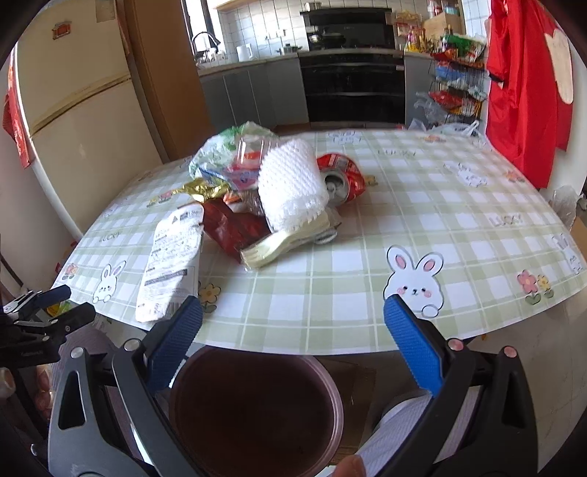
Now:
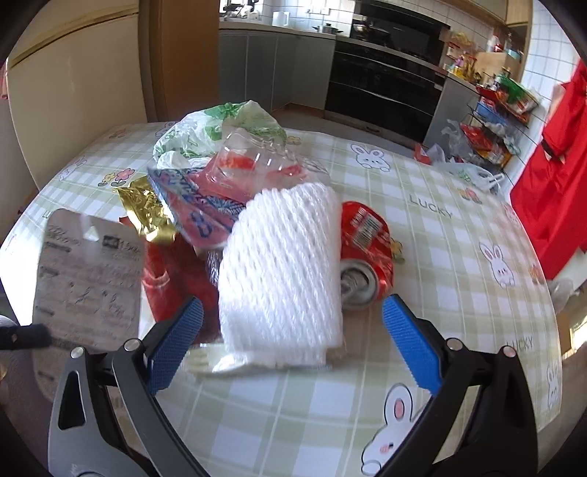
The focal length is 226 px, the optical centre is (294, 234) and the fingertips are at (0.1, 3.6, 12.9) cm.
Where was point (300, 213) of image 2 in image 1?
[291, 151]
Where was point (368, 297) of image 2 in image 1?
[346, 193]
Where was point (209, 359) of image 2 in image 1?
[259, 252]
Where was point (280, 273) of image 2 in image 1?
[288, 179]
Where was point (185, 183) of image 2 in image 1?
[224, 170]
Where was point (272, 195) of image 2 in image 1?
[276, 149]
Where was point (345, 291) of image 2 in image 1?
[330, 190]
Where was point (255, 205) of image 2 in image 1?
[268, 158]
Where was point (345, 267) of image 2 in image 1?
[325, 175]
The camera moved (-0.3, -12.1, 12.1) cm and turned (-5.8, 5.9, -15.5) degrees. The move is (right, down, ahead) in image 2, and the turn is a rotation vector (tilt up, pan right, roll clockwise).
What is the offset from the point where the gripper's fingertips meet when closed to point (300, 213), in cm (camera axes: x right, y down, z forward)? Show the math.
Same point in image 1: (291, 151)
Lens distortion: too large to triangulate
Estimated depth: about 14.0 cm
Right of the camera = (x - centre x) * depth / focal length = (300 - 294) * 14.0 / 226 = 0.4 cm
Down from the camera = (y - centre y) * depth / focal length = (213 - 234) * 14.0 / 226 = -1.3 cm
From the fingertips = (right, down, depth) - fingertips = (0.4, -1.3, 14.0) - (0.1, 3.6, 12.9) = (0.3, -4.9, 1.1) cm
Between the fingers? no
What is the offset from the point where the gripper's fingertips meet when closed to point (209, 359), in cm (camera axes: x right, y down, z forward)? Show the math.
Same point in image 1: (259, 252)
Lens distortion: too large to triangulate
Estimated depth: about 14.8 cm
Right of the camera: about -6.6 cm
Down from the camera: about 9.7 cm
From the fingertips = (right, down, depth) - fingertips = (-6.6, 9.7, 14.8) - (0.1, 3.6, 12.9) = (-6.7, 6.1, 1.9) cm
Between the fingers? no
